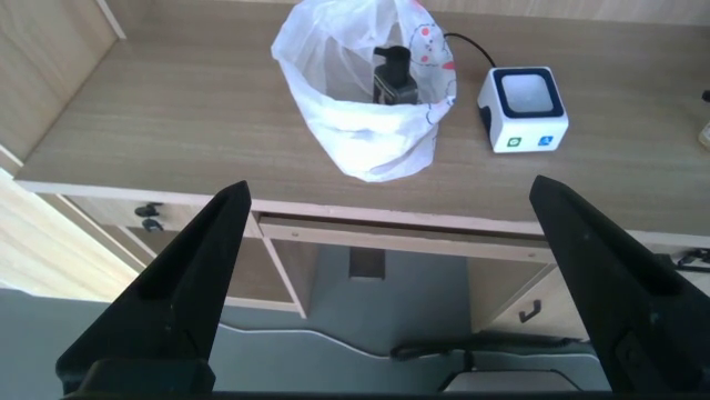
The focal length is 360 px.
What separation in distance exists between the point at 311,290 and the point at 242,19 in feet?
2.461

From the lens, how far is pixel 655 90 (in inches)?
24.29

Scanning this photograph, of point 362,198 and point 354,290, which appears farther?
point 354,290

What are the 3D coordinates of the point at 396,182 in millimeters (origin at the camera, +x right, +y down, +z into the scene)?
(59, -37, 508)

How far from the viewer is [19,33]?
510 millimetres

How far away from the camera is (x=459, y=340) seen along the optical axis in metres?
1.083

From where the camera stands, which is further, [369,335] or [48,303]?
[48,303]

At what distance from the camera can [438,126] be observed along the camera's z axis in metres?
0.569

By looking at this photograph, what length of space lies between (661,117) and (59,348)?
5.140 ft

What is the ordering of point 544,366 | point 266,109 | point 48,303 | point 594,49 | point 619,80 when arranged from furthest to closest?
1. point 48,303
2. point 544,366
3. point 594,49
4. point 619,80
5. point 266,109

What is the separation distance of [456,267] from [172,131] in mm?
944

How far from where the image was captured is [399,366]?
1.045m

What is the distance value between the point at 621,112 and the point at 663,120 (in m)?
0.062

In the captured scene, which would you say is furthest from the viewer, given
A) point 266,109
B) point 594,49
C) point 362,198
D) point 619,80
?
point 594,49

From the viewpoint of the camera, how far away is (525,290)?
74.6cm

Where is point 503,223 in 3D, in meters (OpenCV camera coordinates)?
(0.196, 0.018, 0.483)

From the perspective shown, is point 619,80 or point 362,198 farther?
point 619,80

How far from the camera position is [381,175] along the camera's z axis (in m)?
0.477

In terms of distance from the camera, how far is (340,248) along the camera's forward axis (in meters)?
1.244

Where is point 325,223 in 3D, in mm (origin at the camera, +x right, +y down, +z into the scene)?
(-44, 23, 590)

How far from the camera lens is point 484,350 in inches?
42.07

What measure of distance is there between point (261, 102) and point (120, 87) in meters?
0.242

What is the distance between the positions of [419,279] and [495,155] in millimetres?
713
